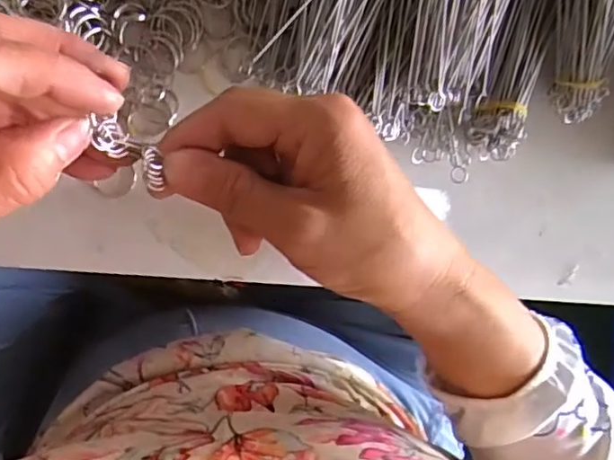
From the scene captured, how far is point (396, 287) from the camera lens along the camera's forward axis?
219 mm

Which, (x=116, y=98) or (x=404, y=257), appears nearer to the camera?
(x=116, y=98)

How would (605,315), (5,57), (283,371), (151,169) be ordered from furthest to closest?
1. (605,315)
2. (283,371)
3. (151,169)
4. (5,57)

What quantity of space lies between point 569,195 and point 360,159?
0.247 metres

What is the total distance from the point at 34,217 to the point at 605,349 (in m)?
1.038

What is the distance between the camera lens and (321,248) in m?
0.211

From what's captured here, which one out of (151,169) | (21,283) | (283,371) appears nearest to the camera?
(151,169)

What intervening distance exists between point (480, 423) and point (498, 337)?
55mm

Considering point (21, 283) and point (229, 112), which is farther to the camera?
point (21, 283)

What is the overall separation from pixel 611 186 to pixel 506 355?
0.221m

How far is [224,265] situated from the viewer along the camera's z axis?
35.3 centimetres

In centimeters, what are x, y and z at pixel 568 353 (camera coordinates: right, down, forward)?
(11.2, 5.3, 25.9)

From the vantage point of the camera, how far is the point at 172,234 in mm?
350

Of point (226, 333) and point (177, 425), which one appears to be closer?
point (177, 425)

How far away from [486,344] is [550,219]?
7.68 inches

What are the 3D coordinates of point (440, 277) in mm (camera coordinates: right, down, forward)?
(50, 17, 222)

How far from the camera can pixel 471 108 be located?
362mm

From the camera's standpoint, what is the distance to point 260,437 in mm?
244

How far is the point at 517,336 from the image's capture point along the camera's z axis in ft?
0.793

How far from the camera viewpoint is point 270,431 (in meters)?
0.248

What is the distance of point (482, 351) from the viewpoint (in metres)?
0.244

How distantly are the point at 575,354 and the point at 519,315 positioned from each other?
38 mm

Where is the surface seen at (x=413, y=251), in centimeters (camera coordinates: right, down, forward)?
(3.8, 0.8, 21.6)
